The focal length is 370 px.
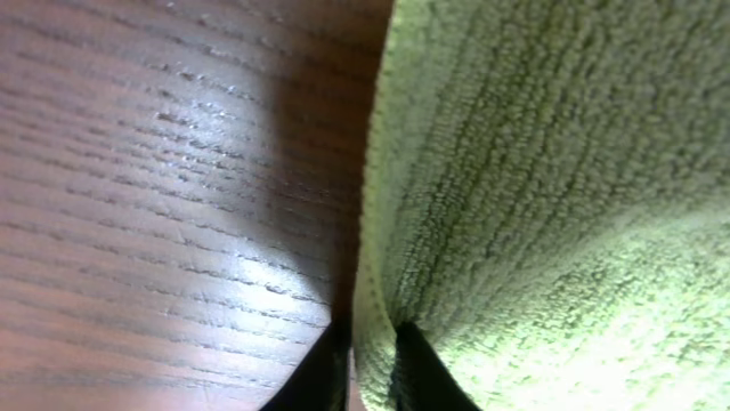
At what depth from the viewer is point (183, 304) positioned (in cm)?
8.8

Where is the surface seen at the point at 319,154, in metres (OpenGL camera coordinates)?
(-0.009, 0.010, -0.070)

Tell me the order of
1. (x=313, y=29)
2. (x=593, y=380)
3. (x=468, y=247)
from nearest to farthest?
(x=313, y=29) → (x=468, y=247) → (x=593, y=380)

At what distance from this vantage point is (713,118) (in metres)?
0.068

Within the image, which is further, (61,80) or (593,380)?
(593,380)

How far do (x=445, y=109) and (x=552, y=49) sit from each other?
0.065 feet

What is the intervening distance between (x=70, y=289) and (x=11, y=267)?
0.012 m

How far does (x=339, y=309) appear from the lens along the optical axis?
0.091 metres

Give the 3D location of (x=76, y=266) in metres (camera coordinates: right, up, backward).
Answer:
(-0.064, -0.013, -0.081)

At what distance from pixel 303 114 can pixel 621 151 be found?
60 mm

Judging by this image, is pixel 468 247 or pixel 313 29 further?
pixel 468 247

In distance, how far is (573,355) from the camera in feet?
0.329

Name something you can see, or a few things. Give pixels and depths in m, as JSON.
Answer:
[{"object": "cloth", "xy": [548, 171], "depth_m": 0.072}]

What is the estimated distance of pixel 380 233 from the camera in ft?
0.256

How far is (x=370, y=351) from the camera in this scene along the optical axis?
0.089 meters

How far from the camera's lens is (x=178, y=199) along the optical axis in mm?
74

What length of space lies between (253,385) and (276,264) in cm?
4.5

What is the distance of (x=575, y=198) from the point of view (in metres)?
0.074
